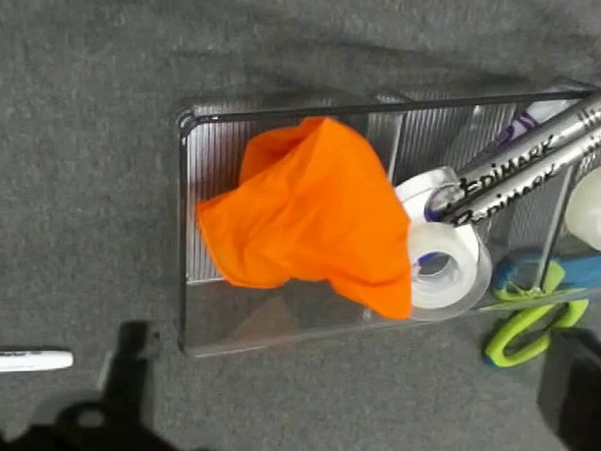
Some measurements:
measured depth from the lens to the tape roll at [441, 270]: 412 millimeters
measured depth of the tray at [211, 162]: 378 millimeters
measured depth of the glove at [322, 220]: 345 millimeters
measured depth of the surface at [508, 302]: 478 millimeters
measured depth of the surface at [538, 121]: 401 millimeters
